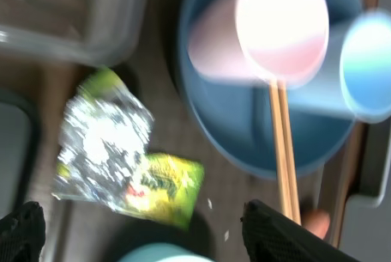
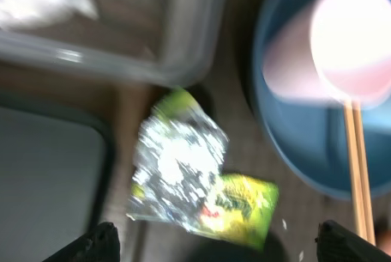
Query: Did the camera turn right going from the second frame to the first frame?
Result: yes
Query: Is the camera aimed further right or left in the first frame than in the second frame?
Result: right
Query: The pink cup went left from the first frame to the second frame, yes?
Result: no
